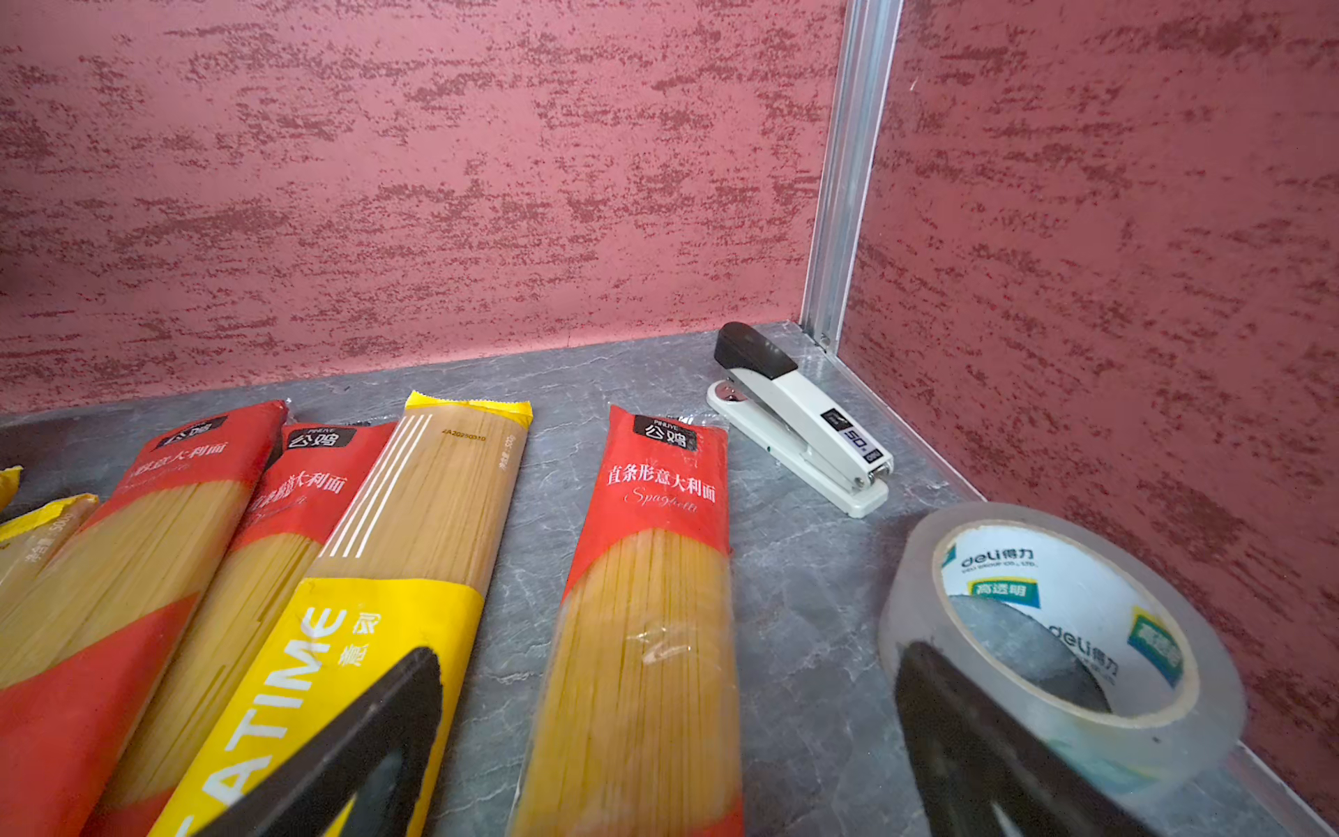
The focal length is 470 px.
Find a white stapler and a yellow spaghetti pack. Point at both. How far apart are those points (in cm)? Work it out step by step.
White stapler: at (792, 420), depth ≈ 30.2 cm
Yellow spaghetti pack: at (392, 588), depth ≈ 21.6 cm
Gap in the image plane ≈ 21.8 cm
Depth gap = 30.2 − 21.6 = 8.6 cm
Total distance = √(gap in the image plane² + depth gap²) = √(21.8² + 8.6²) = 23.4 cm
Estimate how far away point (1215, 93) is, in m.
0.21
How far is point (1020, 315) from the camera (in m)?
0.31
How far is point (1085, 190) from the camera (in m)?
0.26
